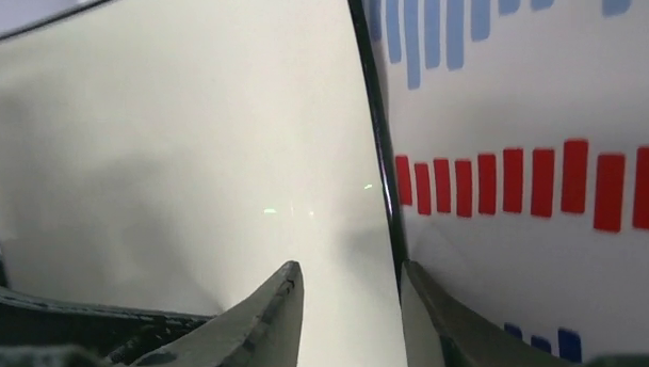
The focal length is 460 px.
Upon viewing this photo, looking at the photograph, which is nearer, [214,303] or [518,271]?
[518,271]

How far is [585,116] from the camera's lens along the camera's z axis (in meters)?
0.100

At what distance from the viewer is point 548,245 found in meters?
0.110

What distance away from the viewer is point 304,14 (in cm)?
16.2

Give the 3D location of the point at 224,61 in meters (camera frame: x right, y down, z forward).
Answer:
(-0.038, -0.046, 0.183)

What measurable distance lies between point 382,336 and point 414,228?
45mm

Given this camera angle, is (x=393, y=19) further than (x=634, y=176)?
Yes

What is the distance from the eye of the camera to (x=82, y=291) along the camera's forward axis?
24.7 cm

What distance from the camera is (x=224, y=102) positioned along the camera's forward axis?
0.617 feet

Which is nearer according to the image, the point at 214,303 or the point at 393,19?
the point at 393,19

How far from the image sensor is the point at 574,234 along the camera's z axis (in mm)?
104

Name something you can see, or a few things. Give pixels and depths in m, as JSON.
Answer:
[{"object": "plate", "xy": [169, 137], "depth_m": 0.206}, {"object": "cloth", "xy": [597, 83], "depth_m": 0.097}]

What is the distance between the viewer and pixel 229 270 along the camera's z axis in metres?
0.210

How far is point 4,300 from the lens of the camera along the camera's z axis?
6.31 inches

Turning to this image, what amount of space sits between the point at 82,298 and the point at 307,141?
16.1 cm

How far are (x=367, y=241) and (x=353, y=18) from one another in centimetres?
7.6

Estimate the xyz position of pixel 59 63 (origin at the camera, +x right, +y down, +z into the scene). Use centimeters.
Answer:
(-11.9, -5.4, 21.9)

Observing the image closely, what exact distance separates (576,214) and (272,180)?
0.376ft
